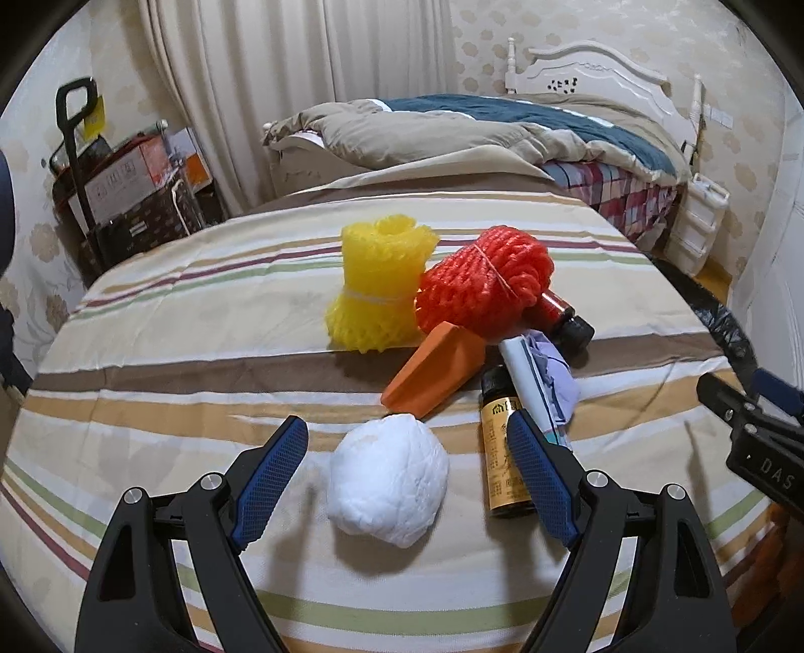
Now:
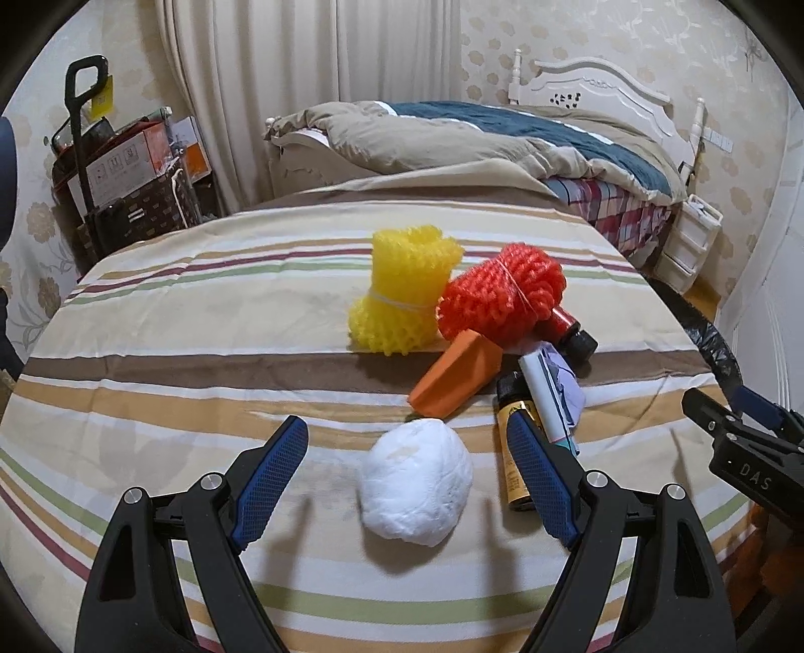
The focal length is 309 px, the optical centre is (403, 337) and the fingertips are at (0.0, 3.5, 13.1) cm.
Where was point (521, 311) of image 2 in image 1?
[503, 298]
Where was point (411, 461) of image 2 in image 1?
[378, 459]
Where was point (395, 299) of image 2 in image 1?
[367, 294]
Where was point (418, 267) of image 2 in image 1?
[385, 259]
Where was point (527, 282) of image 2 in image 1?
[507, 266]
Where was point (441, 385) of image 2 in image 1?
[416, 381]
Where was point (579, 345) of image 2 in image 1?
[573, 332]
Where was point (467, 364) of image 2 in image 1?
[444, 358]
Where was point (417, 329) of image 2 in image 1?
[392, 323]
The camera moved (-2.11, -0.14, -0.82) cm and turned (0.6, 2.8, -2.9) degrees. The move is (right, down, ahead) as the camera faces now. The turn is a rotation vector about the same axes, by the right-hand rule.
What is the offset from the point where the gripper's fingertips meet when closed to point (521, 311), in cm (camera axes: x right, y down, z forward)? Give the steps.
Match in image 1: (503, 298)
Lens distortion: too large to triangulate
Depth ≈ 15.8 cm
Right of the camera ≈ 6.4 cm
Down from the camera ≈ -1.4 cm
From the fingertips = (right, down, depth) - fingertips = (6.4, -1.4, 15.8) - (0.0, 3.5, 13.1) = (6.4, -4.9, 2.7) cm
Between the fingers? no
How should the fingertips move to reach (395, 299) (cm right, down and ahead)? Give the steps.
Match in image 1: (367, 294)
Lens distortion: small
With the camera's turn undone = (367, 294) rotated by (-0.6, -2.8, 2.9) degrees = (354, 295)
Shift in x = 354 - 395 = -41 px
Pixels from centre = 354 - 403 = -49 px
Depth = (focal length × move right - pixels from centre × move ahead) / shift = (309 × (-2.11) - (-49) × (-0.82)) / (-41) = (-651.99 - 40.18) / (-41) = -692.17 / (-41) = 16.9 cm
Right of the camera = (x - centre x) × depth / focal length = (395 - 403) × 16.9 / 309 = -0.4 cm
Down from the camera = (y - centre y) × depth / focal length = (299 - 337) × 16.9 / 309 = -2.1 cm
From the fingertips = (right, down, depth) - fingertips = (-0.4, -2.1, 16.9) - (0.0, 3.5, 13.1) = (-0.4, -5.6, 3.8) cm
Between the fingers? no
